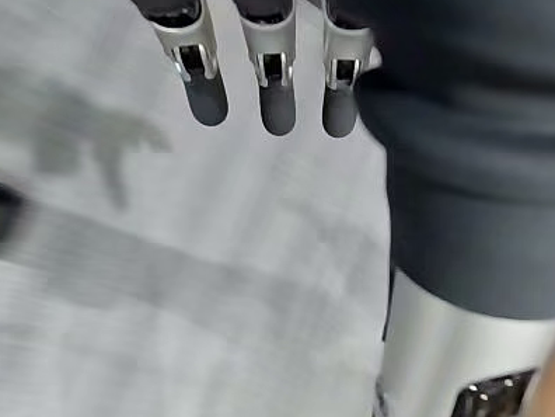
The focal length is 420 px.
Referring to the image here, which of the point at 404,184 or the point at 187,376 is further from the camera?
the point at 187,376

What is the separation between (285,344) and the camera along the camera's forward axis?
21.05 inches

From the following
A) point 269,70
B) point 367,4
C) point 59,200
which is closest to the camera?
point 367,4

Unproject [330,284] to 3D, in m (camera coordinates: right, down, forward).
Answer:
(0.072, 0.103, 0.565)

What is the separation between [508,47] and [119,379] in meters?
0.508

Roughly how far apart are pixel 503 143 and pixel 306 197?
0.516 m

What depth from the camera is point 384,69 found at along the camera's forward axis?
0.212 ft

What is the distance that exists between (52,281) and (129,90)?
0.224 m

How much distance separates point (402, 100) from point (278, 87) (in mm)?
110

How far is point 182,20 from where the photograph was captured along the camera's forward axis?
0.135 meters

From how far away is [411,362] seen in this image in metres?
0.082

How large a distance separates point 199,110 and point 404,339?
138 millimetres

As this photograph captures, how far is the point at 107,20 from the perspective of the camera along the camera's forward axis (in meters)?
0.517

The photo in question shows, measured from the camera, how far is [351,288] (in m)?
0.575

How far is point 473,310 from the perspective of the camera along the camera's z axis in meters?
0.068

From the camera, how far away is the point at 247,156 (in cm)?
55.1

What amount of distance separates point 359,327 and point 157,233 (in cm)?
29.3

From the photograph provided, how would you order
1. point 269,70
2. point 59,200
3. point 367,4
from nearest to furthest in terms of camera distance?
point 367,4 → point 269,70 → point 59,200

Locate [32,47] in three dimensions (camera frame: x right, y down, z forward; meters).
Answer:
(-0.252, -0.167, 0.488)

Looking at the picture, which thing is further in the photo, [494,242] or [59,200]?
[59,200]

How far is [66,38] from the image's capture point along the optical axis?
0.500m

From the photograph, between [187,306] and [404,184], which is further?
[187,306]

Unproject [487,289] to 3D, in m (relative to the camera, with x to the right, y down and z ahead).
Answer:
(0.034, 0.013, 0.065)
